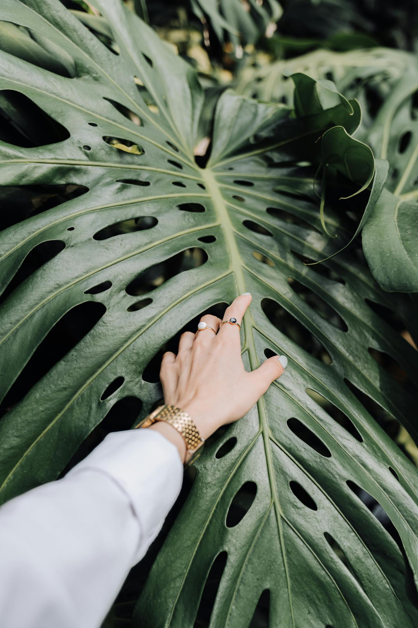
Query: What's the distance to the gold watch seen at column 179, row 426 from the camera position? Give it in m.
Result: 0.471
